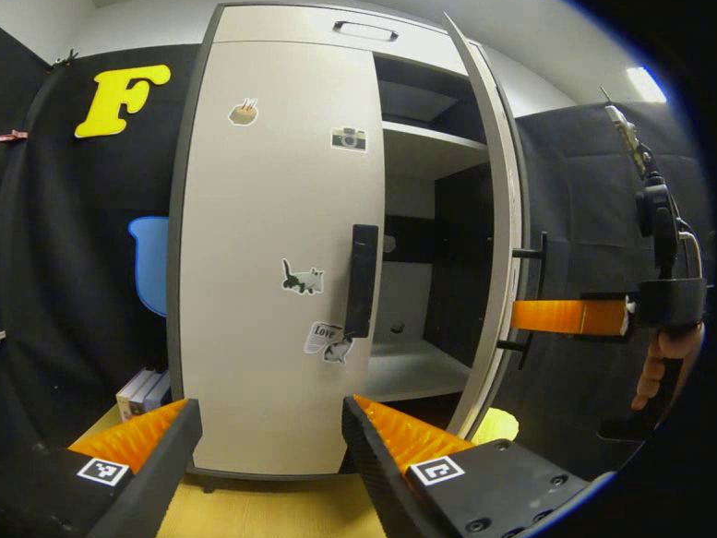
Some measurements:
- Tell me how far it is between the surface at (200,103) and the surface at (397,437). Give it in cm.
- approximately 44.7 cm
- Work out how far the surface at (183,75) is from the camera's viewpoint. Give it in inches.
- approximately 23.7 in
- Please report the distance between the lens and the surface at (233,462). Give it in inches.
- approximately 14.2 in
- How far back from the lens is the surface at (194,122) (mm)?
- approximately 300 mm
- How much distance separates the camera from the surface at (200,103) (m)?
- approximately 0.299 m
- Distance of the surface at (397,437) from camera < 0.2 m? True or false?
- true
